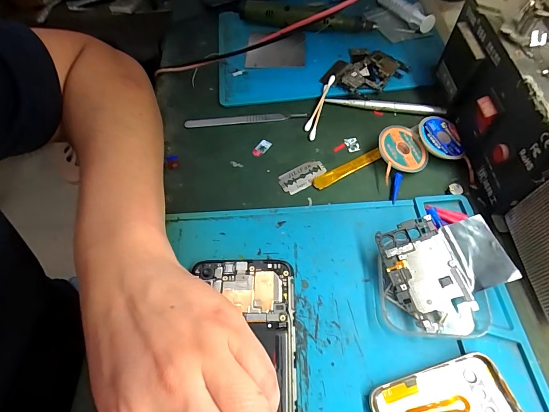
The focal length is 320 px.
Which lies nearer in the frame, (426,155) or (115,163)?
(115,163)

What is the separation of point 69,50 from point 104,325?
0.241 meters

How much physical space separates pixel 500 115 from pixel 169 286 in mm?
245

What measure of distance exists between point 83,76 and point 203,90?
11.1 centimetres

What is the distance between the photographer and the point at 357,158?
0.281 m

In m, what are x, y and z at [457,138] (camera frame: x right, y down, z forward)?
(0.158, -0.058, 0.278)

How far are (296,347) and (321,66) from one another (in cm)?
27.9

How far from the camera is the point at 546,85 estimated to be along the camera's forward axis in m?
0.198

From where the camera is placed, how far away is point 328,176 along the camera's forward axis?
0.273 m

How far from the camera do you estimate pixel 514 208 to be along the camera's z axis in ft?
0.740

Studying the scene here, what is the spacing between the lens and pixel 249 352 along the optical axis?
160 millimetres

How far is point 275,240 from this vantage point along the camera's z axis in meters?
0.246

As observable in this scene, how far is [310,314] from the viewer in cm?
21.6

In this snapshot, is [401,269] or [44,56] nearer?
[401,269]

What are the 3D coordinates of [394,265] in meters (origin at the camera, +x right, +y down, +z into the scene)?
(0.080, 0.039, 0.214)

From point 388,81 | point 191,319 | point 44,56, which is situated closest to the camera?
point 191,319

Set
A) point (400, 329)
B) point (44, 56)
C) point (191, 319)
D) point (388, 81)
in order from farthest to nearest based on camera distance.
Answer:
point (388, 81)
point (44, 56)
point (400, 329)
point (191, 319)

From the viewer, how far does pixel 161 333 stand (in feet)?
0.501

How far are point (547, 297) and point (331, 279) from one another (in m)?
0.136

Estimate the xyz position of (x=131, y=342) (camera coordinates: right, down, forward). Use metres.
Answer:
(-0.068, 0.065, 0.153)

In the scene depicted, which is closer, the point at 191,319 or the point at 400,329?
the point at 191,319

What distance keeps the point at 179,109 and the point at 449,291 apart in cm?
28.4

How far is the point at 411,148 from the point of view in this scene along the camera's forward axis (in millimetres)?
275
